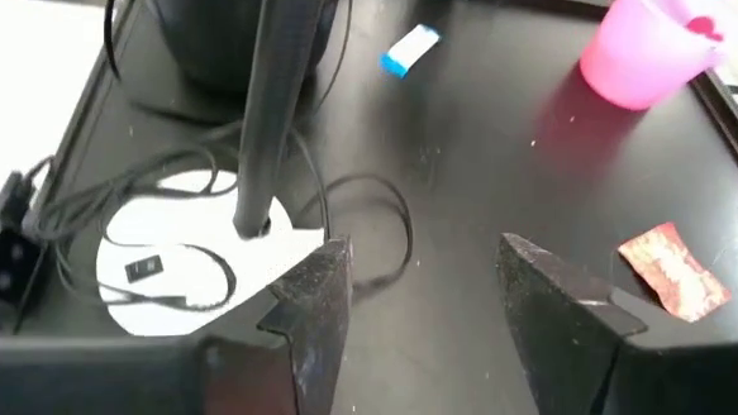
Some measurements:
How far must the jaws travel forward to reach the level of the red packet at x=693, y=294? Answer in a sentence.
The forward offset of the red packet at x=693, y=294 from the gripper's fingertips along the gripper's axis is 8.9 inches.
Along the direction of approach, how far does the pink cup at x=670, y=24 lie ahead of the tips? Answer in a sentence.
Along the tool axis, the pink cup at x=670, y=24 sits beyond the tool tip by 13.7 inches.
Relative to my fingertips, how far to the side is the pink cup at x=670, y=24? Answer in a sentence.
The off-center distance of the pink cup at x=670, y=24 from the gripper centerline is 10.9 inches right.
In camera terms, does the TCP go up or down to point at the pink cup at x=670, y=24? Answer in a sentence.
Judging by the wrist camera, the tool tip reaches alignment with the pink cup at x=670, y=24 by moving up.
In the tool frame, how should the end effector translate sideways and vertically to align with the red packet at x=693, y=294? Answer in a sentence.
In the end effector's frame, pointing the fingers straight at the red packet at x=693, y=294 calls for a shift of 10.9 inches right and 6.8 inches down.
